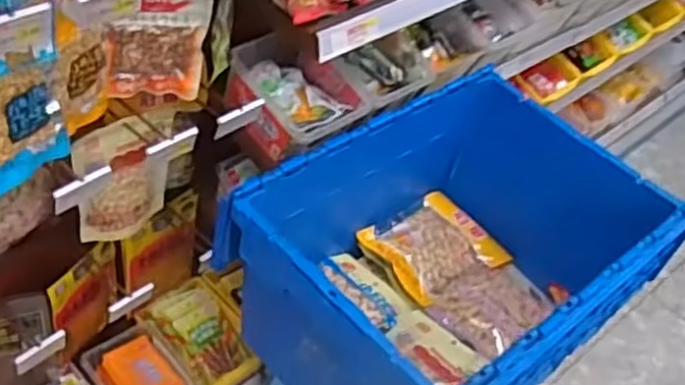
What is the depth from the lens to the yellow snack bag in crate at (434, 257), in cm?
130.1
